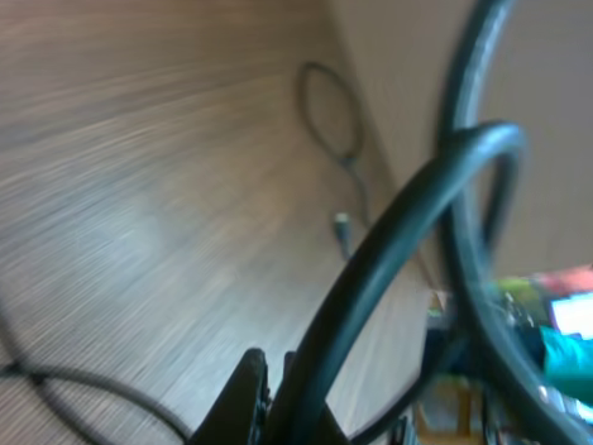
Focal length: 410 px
[request] Roughly how far is the point at (520, 384) from the point at (515, 27) in the actual scene?
[reply] roughly 70.8 cm
[request] Which object, the point at (520, 384) or the point at (221, 180), has more distance to the camera?
[reply] the point at (221, 180)
[request] Along the viewing direction, how far away is the point at (342, 244)?
[reply] roughly 51.1 cm
[request] How much distance separates the camera from the point at (77, 153)?
[reply] roughly 23.0 cm
[request] Give the depth of the point at (115, 309) relative to the camera.
[reply] roughly 23.3 cm
[request] How much is the distance from the point at (77, 153) to the point at (221, 180)?
[reply] roughly 12.4 cm
[request] Is the point at (429, 48) out past 37 cm from the camera? Answer yes or no.
[reply] yes
